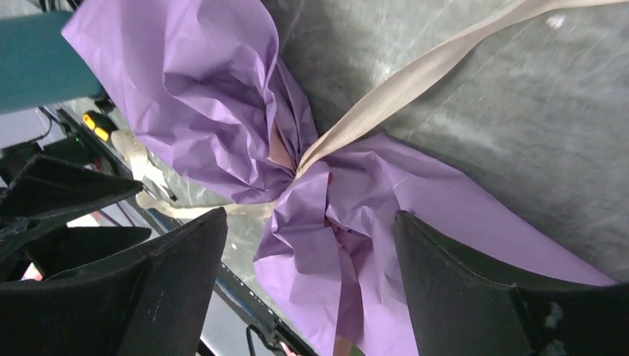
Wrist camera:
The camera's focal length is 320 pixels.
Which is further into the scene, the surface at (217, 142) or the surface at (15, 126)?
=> the surface at (15, 126)
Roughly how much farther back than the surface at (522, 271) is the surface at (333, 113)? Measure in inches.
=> approx. 5.3 in
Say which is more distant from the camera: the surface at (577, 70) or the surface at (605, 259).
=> the surface at (605, 259)
